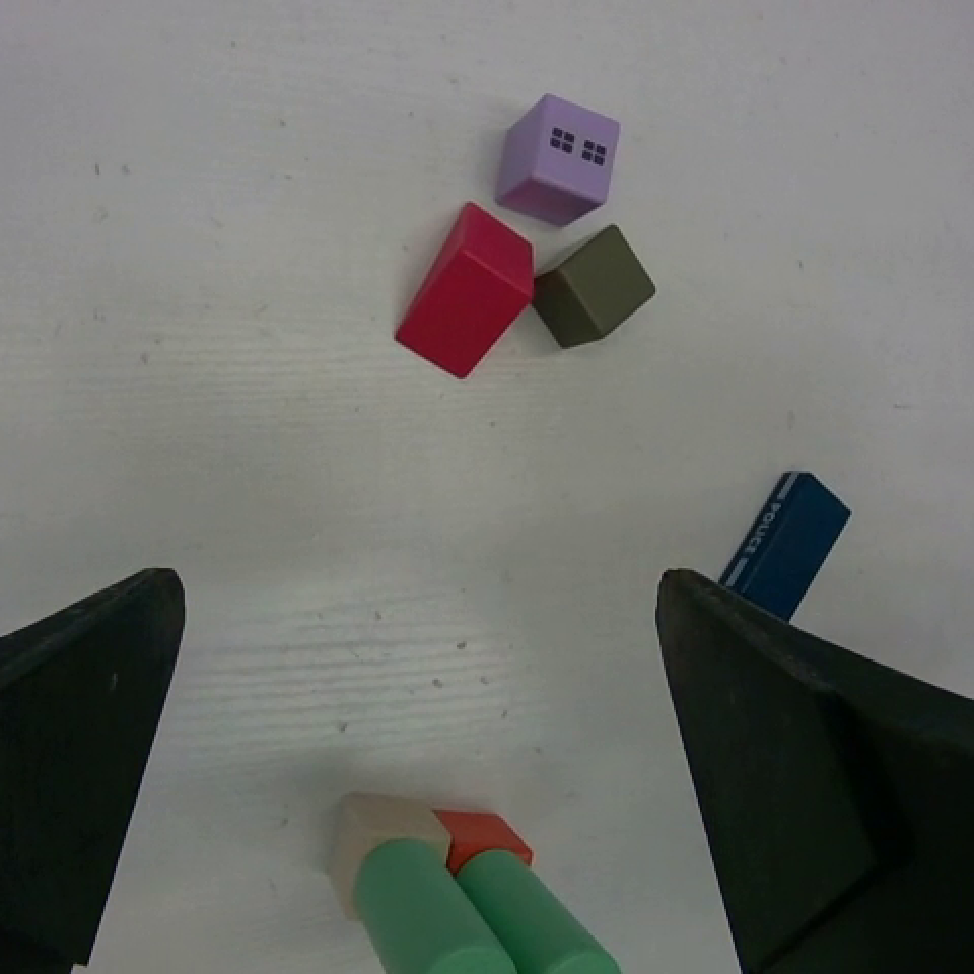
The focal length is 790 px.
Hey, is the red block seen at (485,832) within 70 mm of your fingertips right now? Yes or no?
No.
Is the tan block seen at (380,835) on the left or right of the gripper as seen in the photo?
left
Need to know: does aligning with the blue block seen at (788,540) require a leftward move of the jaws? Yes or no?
No.
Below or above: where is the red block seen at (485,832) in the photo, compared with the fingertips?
Below.
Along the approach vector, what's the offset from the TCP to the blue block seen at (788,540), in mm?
115
